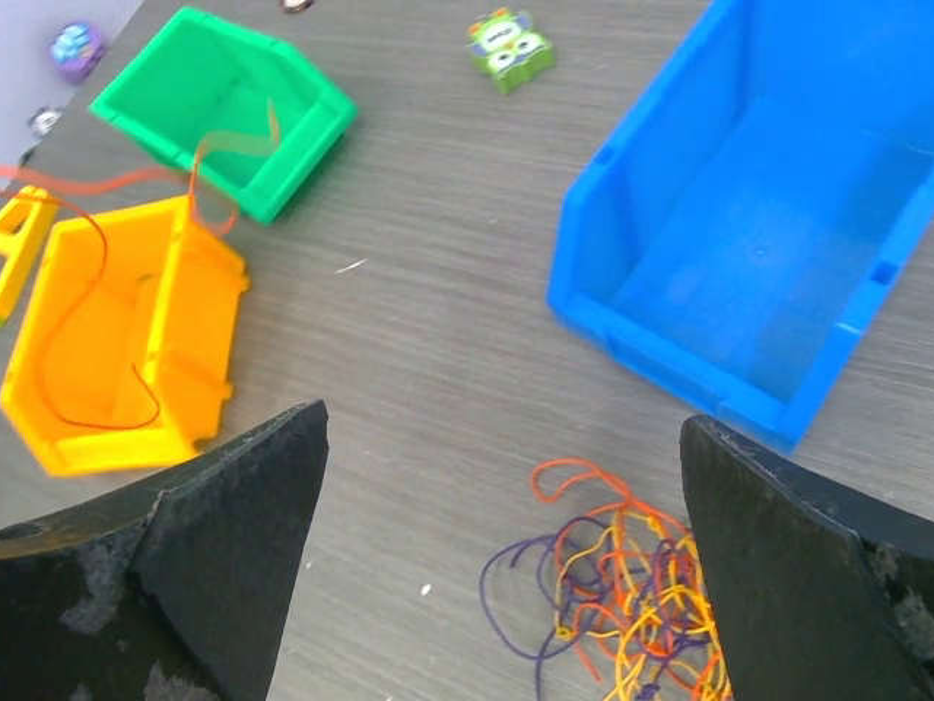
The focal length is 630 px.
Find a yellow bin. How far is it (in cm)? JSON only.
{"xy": [116, 387], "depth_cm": 48.6}
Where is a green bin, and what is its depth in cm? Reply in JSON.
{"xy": [210, 72], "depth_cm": 56.0}
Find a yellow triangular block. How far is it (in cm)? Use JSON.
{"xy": [12, 234], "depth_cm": 59.1}
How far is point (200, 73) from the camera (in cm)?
55.5
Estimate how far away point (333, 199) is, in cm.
50.9
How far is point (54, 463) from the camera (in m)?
0.429
